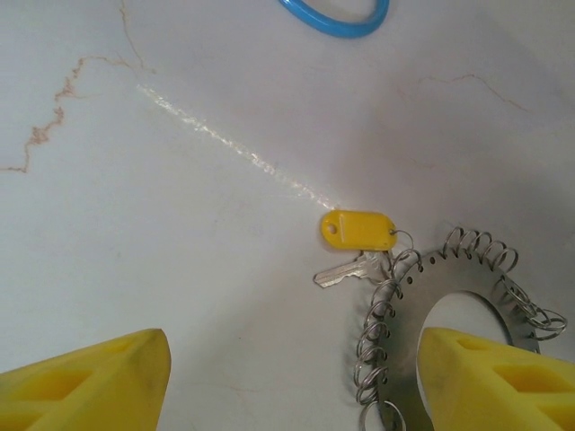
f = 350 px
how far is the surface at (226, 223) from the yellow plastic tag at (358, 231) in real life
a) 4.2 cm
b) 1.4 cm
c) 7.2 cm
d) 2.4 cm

c)

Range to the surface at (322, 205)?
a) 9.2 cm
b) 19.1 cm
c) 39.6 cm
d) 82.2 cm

b)

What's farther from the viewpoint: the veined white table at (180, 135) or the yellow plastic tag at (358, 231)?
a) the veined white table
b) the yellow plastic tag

b)

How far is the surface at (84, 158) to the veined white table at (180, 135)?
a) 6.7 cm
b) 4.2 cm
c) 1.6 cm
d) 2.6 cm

b)

